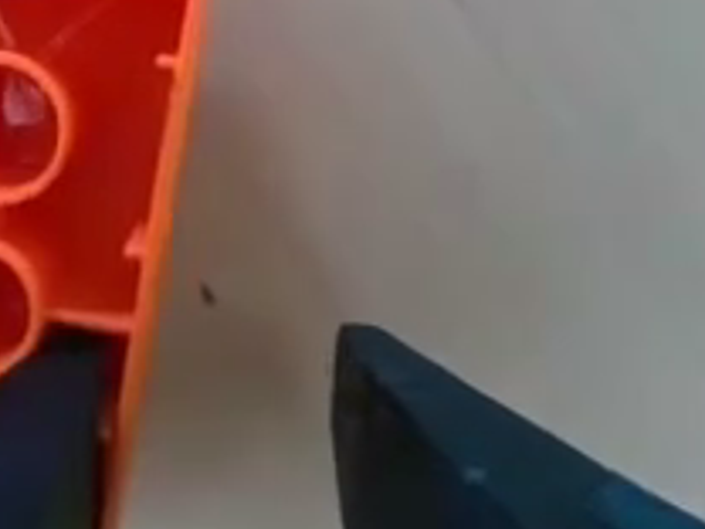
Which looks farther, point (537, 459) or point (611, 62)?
point (611, 62)

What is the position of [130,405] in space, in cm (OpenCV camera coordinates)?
(-2.0, 1.2, 9.5)

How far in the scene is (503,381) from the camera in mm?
122

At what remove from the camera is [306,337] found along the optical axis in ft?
0.391

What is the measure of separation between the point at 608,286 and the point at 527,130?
0.018 m

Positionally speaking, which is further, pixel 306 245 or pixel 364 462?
pixel 306 245

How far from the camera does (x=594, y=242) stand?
0.120 metres

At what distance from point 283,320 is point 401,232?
0.051ft

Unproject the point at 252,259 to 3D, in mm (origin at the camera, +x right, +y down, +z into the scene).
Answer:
(-11, -1, 117)

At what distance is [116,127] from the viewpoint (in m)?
0.099

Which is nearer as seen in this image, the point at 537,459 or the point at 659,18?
the point at 537,459

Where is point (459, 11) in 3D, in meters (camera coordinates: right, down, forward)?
(0.010, -0.026, 0.114)

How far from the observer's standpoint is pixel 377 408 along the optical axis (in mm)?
92

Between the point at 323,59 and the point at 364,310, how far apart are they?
0.027m

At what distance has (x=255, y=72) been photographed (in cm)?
11.3

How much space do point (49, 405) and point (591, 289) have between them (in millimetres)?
62

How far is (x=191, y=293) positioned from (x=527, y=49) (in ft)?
0.139

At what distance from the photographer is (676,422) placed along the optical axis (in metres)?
0.125

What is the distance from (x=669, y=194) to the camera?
12.0 centimetres

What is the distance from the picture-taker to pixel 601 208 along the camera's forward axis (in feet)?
0.393
